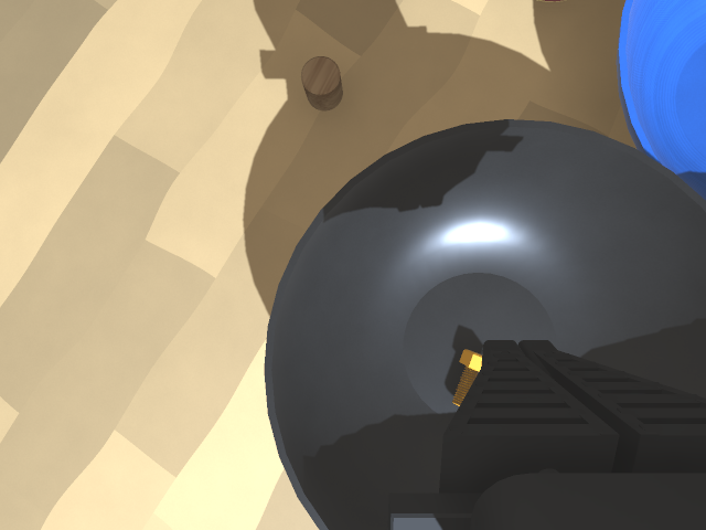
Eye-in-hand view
Prompt: How far apart sideways are the gripper tips and the cylinder at (322, 83), and in what direction (cm)?
Response: Looks like 6.8 cm to the left.

Prompt: what move, relative to the hand itself, reaches pixel (66, 78)
Measure in cm.
Response: 21.4 cm to the left, 9.6 cm up and 14.3 cm forward in the hand's frame.

Prompt: Hey, is the bolt within 4 cm of your fingertips right now?
Response: no

